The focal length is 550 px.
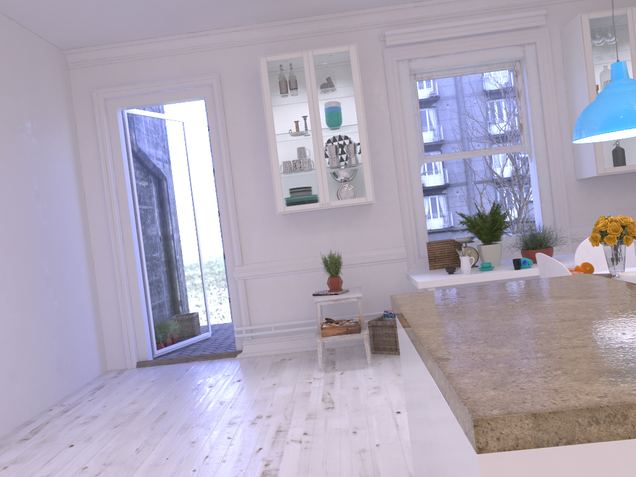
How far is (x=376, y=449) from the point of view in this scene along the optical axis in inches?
104

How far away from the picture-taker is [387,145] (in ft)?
16.1

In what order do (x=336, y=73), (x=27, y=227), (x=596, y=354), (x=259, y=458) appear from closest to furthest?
(x=596, y=354) < (x=259, y=458) < (x=27, y=227) < (x=336, y=73)

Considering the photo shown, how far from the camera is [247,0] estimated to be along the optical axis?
4345 millimetres

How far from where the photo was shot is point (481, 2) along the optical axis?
4.83 meters

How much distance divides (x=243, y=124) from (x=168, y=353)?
2.42 meters

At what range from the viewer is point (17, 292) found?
3.85 meters

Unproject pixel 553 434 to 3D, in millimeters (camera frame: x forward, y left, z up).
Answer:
(685, -293, -244)

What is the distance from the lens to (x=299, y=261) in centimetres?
497

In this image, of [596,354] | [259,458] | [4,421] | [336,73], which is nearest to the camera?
[596,354]

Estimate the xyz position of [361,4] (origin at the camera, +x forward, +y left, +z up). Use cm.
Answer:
(470, -37, 200)

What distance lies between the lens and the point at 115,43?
4913 mm

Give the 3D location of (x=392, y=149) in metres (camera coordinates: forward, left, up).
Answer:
(4.91, -0.66, 0.79)

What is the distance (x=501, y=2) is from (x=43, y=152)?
4.07 m

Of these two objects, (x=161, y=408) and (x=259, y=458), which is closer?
(x=259, y=458)

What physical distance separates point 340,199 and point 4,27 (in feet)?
9.29

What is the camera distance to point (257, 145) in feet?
16.3

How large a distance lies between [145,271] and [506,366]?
4.81 metres

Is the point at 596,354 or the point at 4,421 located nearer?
the point at 596,354

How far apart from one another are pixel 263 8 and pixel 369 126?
133 centimetres

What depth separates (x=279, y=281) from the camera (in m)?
4.99

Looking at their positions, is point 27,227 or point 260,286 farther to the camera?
point 260,286

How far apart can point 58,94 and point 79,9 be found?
0.91m
